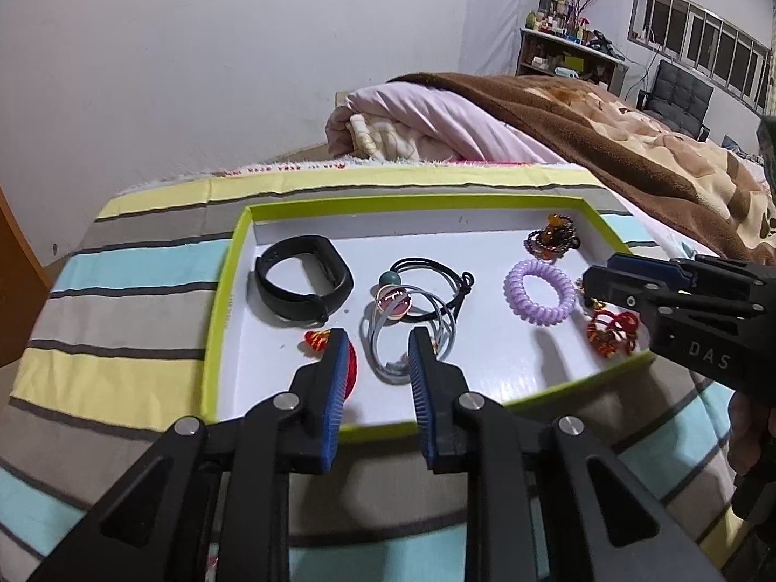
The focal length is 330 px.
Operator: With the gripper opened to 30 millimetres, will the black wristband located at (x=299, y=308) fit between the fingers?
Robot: No.
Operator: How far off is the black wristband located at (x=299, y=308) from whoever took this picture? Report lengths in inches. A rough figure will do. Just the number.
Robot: 7
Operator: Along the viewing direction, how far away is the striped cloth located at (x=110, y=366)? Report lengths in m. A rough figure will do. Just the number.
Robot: 0.14
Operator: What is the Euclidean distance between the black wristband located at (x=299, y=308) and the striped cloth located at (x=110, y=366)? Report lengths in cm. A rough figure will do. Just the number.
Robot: 13
